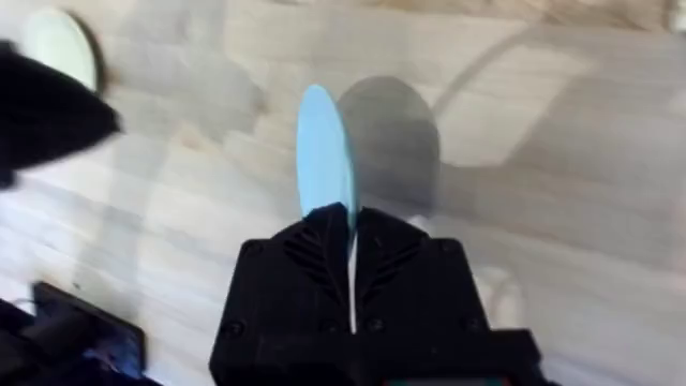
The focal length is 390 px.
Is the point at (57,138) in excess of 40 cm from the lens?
no

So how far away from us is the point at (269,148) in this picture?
approx. 33.5 cm

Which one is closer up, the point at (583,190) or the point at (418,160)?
the point at (583,190)

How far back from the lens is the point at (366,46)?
approx. 28.1 cm

